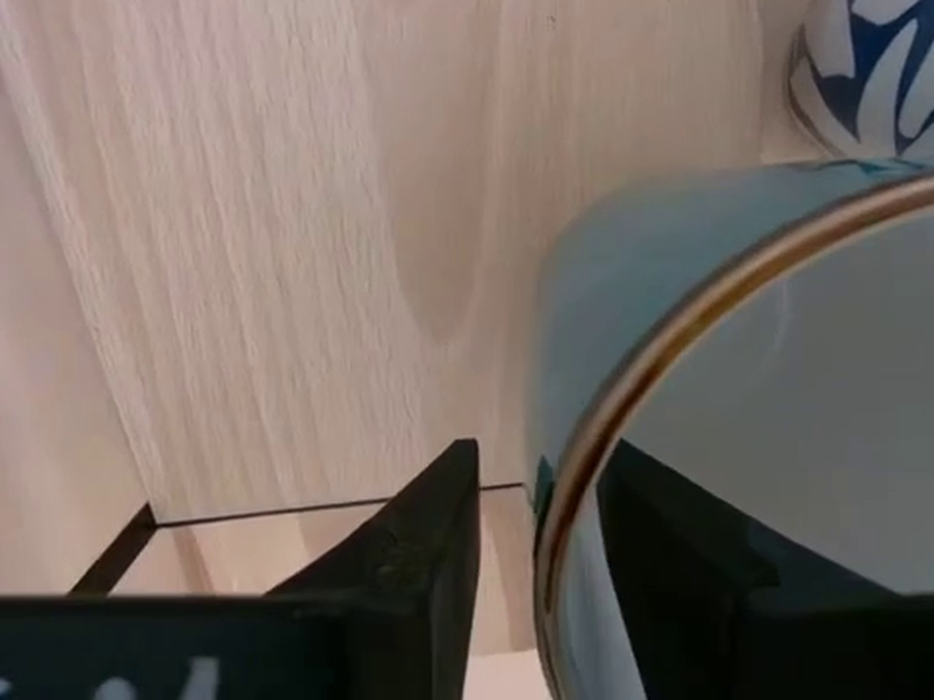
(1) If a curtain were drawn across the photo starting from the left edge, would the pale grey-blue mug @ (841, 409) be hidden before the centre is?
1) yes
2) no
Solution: 2
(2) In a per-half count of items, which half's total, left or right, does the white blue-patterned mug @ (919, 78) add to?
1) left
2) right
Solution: 2
